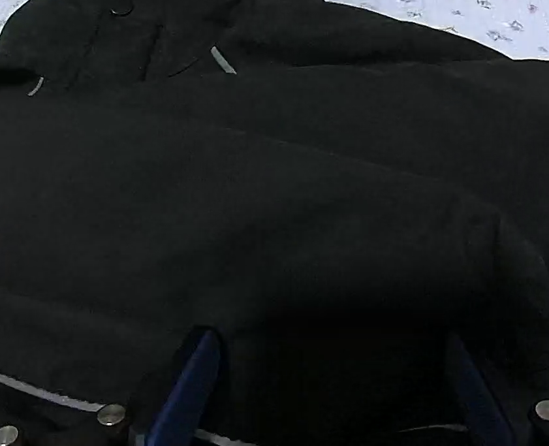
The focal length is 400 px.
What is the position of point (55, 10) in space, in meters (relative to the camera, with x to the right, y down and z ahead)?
(-0.162, -0.149, 0.222)

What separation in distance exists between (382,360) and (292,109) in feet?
0.28

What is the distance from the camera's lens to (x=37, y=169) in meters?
0.13

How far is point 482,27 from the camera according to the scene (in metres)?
0.20

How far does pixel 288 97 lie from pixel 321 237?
2.37 inches

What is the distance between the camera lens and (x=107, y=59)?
196 millimetres

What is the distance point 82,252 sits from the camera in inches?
4.58

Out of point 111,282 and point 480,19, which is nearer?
point 111,282

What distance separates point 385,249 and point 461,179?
4.0cm

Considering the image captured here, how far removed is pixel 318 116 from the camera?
12.9 centimetres

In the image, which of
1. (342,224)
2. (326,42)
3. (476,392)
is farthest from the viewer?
(326,42)

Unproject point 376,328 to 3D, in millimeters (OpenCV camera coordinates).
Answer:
(26, 27, 96)

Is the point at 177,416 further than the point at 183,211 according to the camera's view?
No

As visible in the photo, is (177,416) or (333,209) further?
(333,209)

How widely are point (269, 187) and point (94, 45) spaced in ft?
0.57

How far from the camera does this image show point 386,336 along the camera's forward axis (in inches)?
3.81

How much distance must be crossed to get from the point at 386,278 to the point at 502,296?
31 mm

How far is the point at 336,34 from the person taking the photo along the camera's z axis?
16.7 centimetres

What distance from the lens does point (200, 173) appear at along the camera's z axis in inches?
4.46

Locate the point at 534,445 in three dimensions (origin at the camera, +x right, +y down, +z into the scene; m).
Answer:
(0.048, 0.043, 0.055)

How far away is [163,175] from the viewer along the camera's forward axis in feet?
0.38

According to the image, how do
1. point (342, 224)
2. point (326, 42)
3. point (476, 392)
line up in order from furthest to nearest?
point (326, 42)
point (342, 224)
point (476, 392)

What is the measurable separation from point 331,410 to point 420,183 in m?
0.07
